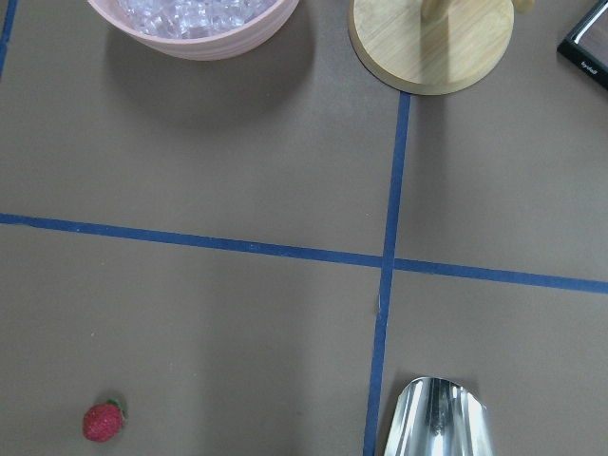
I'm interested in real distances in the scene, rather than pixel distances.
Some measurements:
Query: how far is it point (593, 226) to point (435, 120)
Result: 16.4 centimeters
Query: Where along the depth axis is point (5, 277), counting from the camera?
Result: 40.8 centimeters
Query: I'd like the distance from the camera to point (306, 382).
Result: 38.1 centimeters
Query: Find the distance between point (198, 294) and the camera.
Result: 39.5 centimeters
